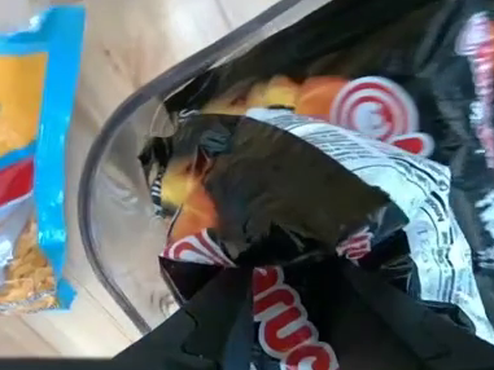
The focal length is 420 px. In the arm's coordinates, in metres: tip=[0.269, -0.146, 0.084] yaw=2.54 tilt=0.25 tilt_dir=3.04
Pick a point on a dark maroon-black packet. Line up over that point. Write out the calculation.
Dark maroon-black packet: at (287, 190)
Where the gripper would land: (293, 277)
Gap right in the image ≈ -0.004 m
Gap up in the image ≈ 0.024 m
Image right, in the arm's axes = (cos(yaw), sin(yaw)) = (cos(2.54), sin(2.54)) = (-0.824, 0.566)
Image up, in the arm's axes = (-sin(yaw), cos(yaw)) = (-0.566, -0.824)
Move = gap right * image right + gap up * image up = -0.004 * (-0.824, 0.566) + 0.024 * (-0.566, -0.824) = (-0.010, -0.022) m
Target = tip + move = (0.269, -0.146) + (-0.010, -0.022) = (0.259, -0.168) m
Length of the move = sqrt((-0.010)^2 + (-0.022)^2) = 0.024 m
Lined up before moving (within 0.02 m)? 0.024 >= 0.02, so no
